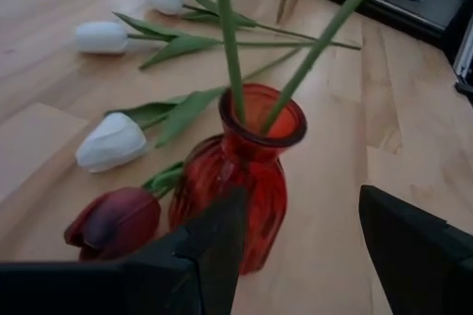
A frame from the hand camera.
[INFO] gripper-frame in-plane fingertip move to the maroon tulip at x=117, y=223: 9cm left, 3cm down.
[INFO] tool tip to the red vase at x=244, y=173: 4cm.
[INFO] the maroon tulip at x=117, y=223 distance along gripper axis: 3cm.
